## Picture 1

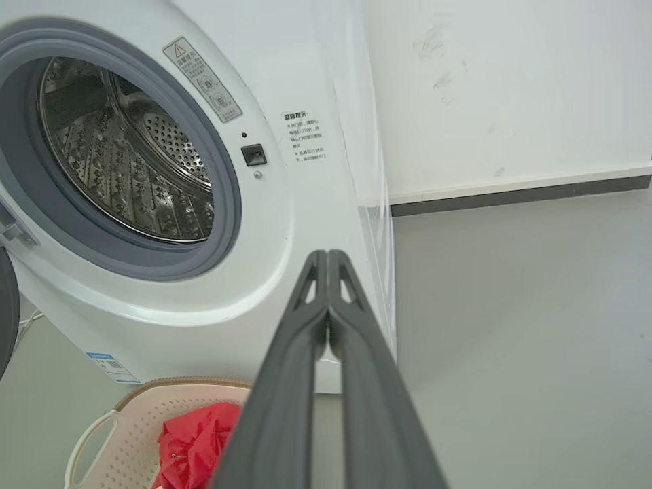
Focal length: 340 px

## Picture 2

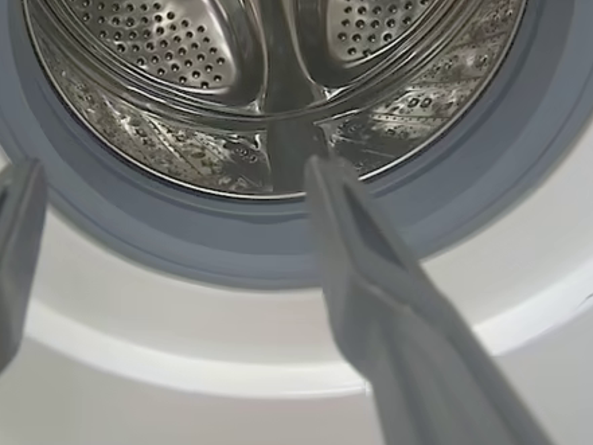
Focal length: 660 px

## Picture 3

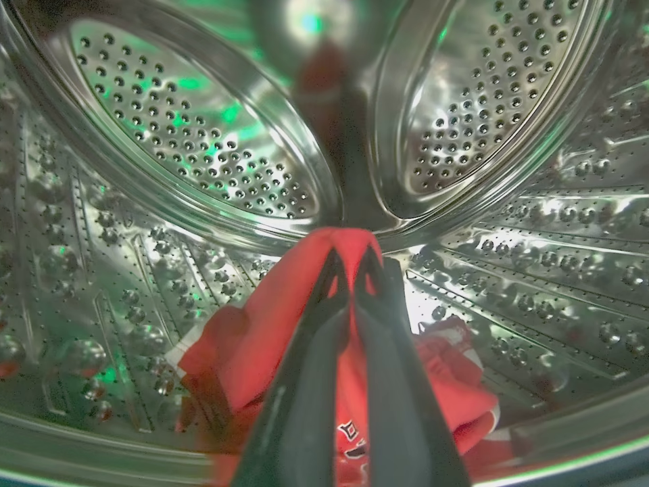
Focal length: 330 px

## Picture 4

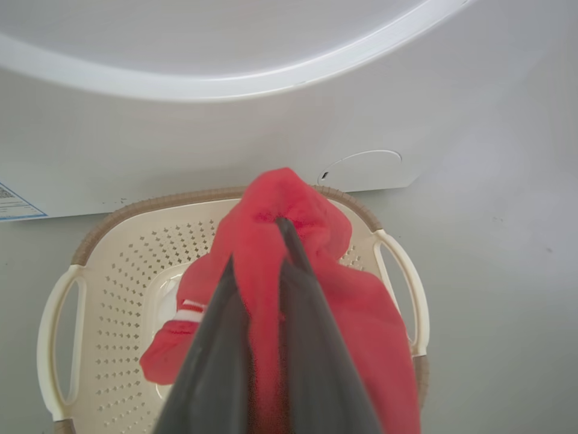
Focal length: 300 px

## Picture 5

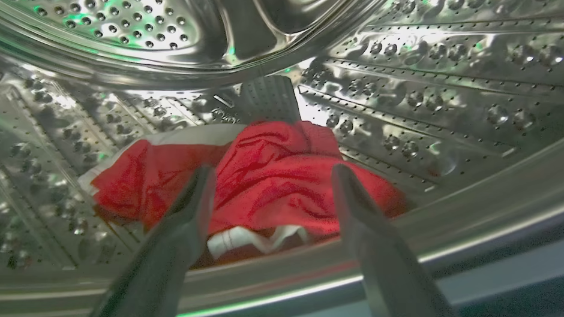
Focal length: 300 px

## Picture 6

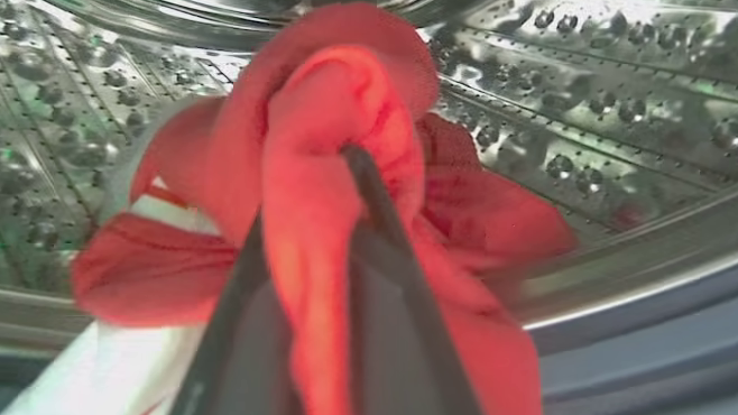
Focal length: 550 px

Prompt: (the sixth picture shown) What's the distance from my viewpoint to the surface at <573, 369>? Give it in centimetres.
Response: 18.2 cm.

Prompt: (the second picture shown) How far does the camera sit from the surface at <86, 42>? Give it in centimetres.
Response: 72.6 cm.

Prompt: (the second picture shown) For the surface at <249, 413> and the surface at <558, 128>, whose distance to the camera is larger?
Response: The surface at <249, 413>.

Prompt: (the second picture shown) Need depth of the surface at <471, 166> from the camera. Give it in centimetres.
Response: 41.9 cm.

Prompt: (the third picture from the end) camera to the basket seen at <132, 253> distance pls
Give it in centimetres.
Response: 32.2 cm.

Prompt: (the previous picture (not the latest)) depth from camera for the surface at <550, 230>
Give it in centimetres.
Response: 11.3 cm.

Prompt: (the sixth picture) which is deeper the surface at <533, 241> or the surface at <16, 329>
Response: The surface at <533, 241>.

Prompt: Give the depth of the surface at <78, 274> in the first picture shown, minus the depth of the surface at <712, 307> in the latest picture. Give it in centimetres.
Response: 37.3 cm.

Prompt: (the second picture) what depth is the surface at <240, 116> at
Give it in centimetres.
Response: 79.8 cm.

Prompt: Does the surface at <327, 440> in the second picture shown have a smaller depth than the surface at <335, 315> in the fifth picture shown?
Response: No.

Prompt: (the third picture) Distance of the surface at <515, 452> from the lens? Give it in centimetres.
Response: 15.4 cm.

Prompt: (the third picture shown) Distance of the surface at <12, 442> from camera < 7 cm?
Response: No.

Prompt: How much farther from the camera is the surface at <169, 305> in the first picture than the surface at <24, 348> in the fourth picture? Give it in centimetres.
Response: 18.8 cm.

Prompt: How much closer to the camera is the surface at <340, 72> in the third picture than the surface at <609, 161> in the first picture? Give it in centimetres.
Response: 53.5 cm.

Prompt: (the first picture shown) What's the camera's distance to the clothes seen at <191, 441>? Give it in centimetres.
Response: 51.7 cm.

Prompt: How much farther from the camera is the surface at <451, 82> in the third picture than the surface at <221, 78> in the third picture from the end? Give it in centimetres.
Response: 6.4 cm.

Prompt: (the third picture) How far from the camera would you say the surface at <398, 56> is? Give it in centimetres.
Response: 30.5 cm.

